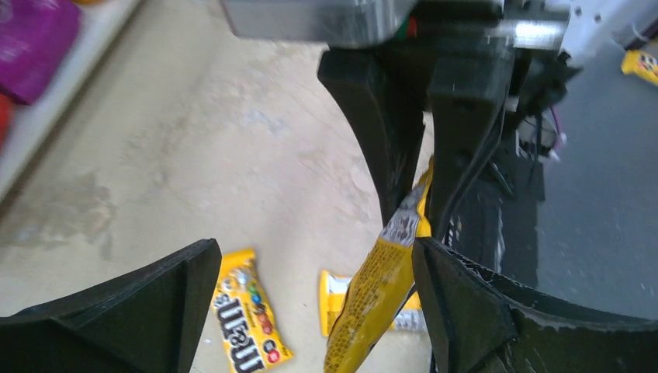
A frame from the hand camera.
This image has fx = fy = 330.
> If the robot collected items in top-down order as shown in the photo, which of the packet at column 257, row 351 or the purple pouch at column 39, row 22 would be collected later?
the packet
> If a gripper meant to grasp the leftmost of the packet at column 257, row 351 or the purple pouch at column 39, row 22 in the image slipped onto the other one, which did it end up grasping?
the packet
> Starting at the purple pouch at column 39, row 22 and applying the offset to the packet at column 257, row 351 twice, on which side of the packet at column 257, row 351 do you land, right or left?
right
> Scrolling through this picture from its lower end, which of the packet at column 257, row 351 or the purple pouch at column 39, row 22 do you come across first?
the packet
